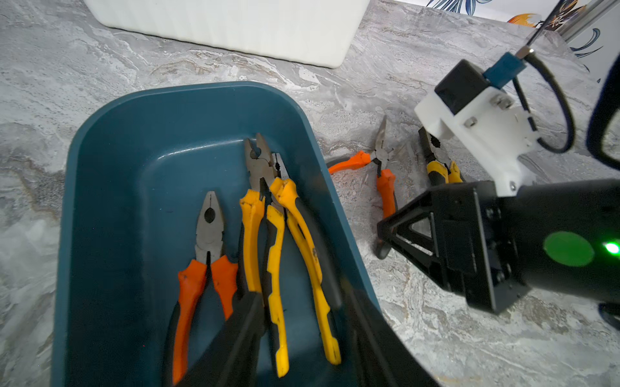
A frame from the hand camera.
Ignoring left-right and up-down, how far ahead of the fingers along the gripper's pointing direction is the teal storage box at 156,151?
For the fingertips to be even with the teal storage box at 156,151, the arm must advance 13.4 cm.
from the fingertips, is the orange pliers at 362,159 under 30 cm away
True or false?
True
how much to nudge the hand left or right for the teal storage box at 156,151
The left-right offset of the teal storage box at 156,151 with respect to the end effector is 14.2 cm left.
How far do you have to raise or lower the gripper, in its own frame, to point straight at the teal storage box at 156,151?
In the tool frame, the vertical correction needed to align with the teal storage box at 156,151 is 2.0 cm up.
